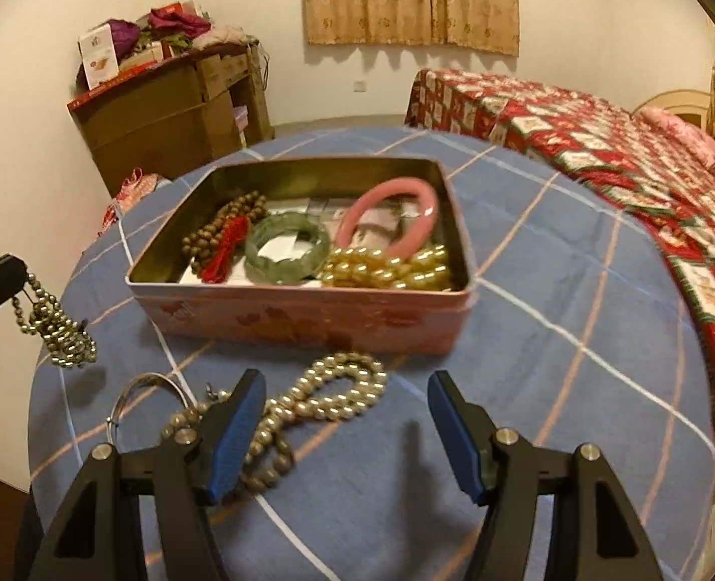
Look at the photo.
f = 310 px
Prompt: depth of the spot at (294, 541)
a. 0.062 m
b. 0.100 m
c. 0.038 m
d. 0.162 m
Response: b

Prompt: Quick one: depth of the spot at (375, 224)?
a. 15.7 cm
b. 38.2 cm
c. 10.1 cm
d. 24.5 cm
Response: d

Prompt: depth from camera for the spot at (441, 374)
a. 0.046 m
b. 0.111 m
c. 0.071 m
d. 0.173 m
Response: b

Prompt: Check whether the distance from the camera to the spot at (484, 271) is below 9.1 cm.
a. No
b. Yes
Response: a

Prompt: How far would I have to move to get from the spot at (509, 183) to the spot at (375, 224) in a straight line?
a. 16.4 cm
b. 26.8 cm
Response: a

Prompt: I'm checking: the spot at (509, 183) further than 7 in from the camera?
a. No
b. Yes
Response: b

